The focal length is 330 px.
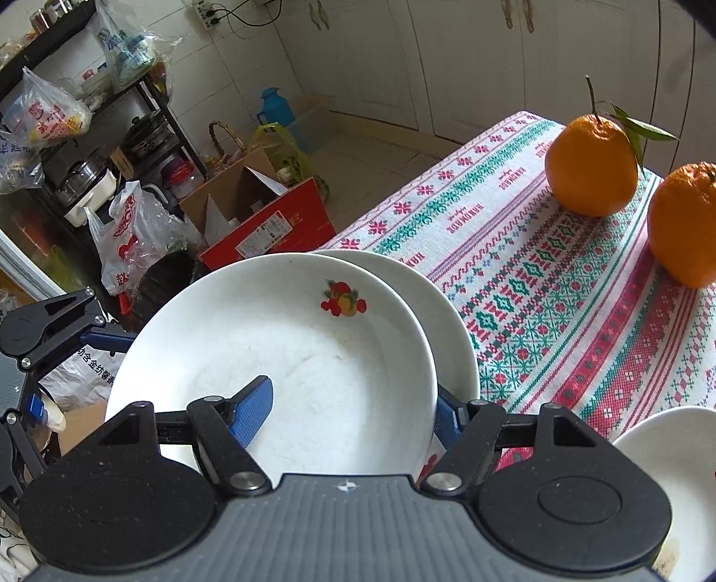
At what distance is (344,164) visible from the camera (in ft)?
4.435

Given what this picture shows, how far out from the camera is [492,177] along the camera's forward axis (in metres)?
0.256

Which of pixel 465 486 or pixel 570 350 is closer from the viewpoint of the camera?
pixel 465 486

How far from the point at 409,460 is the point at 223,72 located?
169.8cm

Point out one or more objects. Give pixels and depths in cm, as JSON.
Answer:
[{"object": "fruit motif", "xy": [343, 300], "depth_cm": 17.2}, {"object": "red box", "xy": [273, 228], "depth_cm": 72.8}]

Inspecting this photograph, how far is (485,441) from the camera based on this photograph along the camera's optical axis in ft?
0.231

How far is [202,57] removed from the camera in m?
1.095

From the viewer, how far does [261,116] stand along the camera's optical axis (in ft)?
4.352

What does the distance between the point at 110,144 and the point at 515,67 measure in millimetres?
1570

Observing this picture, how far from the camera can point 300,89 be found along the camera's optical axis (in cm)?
147.1

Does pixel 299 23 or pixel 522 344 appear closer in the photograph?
pixel 522 344

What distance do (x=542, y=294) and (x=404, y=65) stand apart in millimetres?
1126

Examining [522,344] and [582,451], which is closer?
[582,451]

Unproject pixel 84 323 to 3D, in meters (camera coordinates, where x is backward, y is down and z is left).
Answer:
(-0.168, 0.010, 0.171)

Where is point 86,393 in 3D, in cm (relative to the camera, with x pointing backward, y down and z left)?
(-59.8, 20.4, 62.0)

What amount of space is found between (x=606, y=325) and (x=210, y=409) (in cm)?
21.9

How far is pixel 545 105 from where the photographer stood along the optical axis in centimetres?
66.9

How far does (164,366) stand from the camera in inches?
6.51
